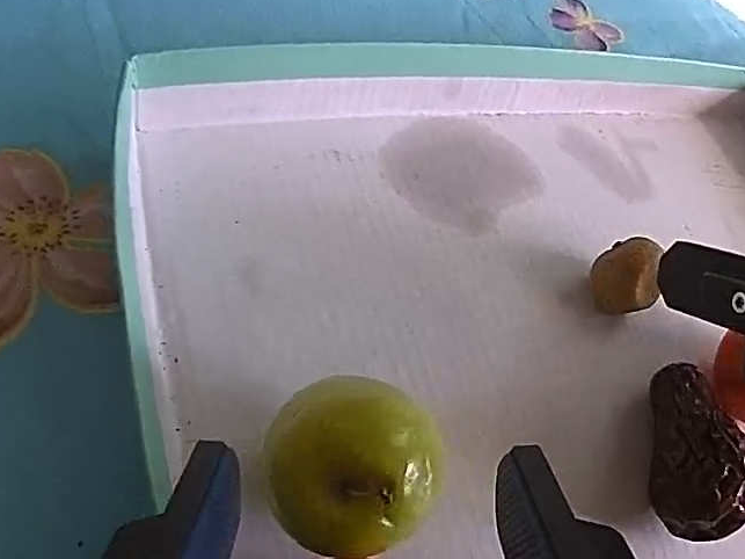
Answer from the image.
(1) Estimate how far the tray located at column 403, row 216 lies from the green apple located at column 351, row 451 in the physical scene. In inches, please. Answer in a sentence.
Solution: The 3D distance between the green apple located at column 351, row 451 and the tray located at column 403, row 216 comes to 4.5 inches.
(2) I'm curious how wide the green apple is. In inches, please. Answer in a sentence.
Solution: The green apple has a width of 1.3 inches.
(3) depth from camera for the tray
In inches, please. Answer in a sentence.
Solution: From the lens, the tray is about 9.0 inches away.
